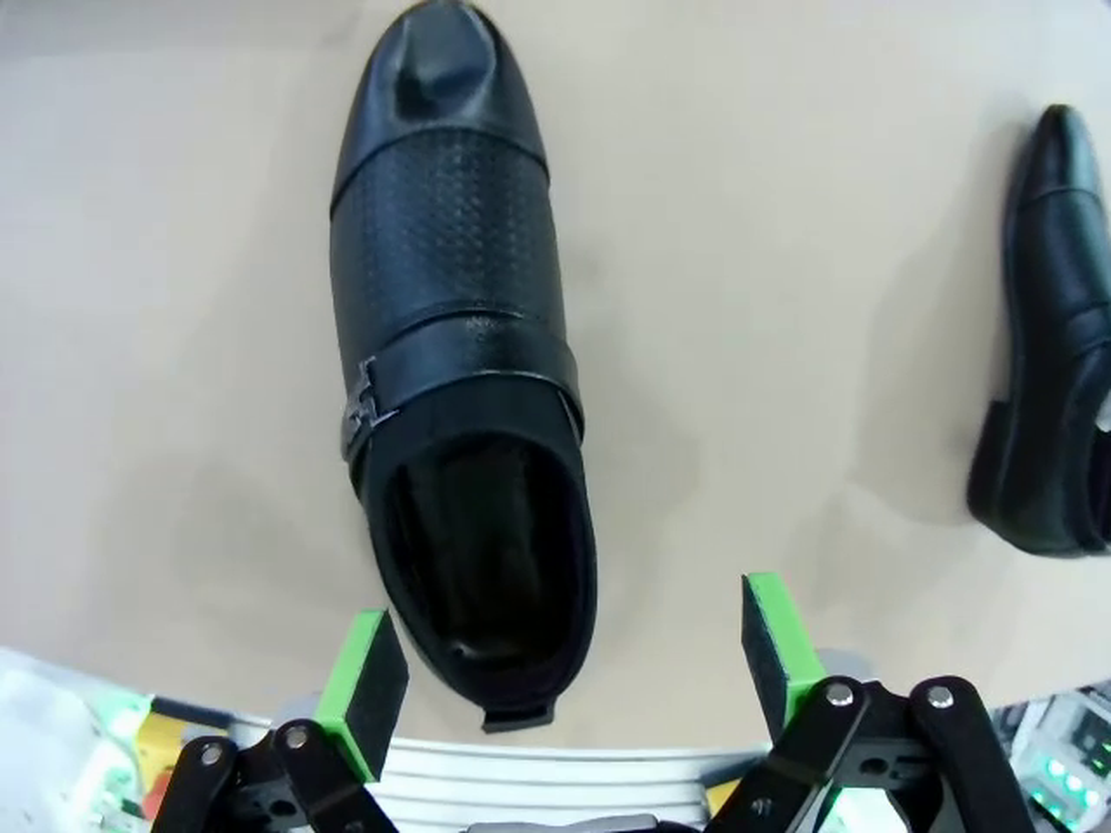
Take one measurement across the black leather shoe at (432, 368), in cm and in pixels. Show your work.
Physical size ≈ 7.9 cm
Opposite edges: (343, 376), (572, 356)
Size in pixels = √((572 - 343)² + (376 - 356)²) = 230 px
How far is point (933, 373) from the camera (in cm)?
30.9
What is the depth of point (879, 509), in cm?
31.9
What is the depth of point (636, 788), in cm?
49.7
